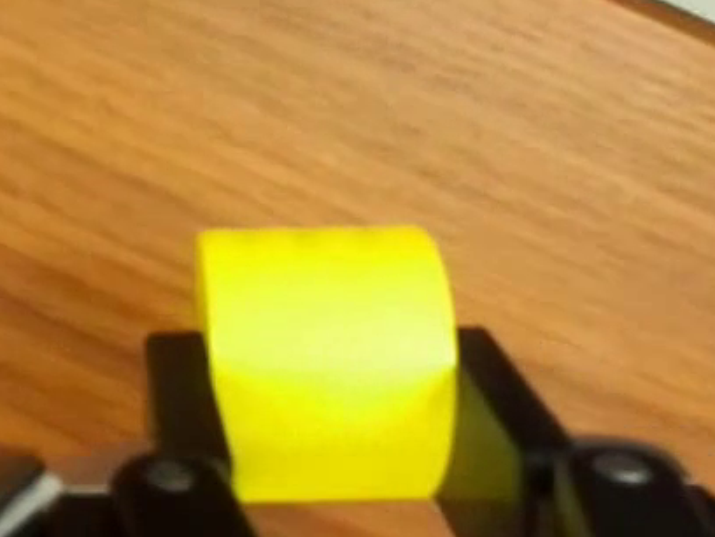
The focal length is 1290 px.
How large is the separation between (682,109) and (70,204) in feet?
0.383

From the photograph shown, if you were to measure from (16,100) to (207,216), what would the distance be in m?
0.041

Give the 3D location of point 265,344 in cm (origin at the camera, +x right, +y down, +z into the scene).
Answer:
(-1.2, 1.0, 16.1)

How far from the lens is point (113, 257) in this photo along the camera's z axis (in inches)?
9.26

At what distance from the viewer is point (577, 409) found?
0.260 m

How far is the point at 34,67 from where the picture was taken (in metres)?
0.229

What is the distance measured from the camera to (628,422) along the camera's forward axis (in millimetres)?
262

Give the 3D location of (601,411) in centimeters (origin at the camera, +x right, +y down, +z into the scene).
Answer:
(4.6, 2.8, 26.1)

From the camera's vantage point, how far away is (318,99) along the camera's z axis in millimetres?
241

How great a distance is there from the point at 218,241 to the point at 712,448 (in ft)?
0.436

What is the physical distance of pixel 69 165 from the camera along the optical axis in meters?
0.232

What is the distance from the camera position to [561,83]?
25.2 cm

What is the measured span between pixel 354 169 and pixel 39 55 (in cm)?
6.2

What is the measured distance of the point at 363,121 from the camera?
0.244m

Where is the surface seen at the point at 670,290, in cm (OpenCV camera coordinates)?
(5.8, 0.4, 26.1)

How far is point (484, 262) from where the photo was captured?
0.827 ft
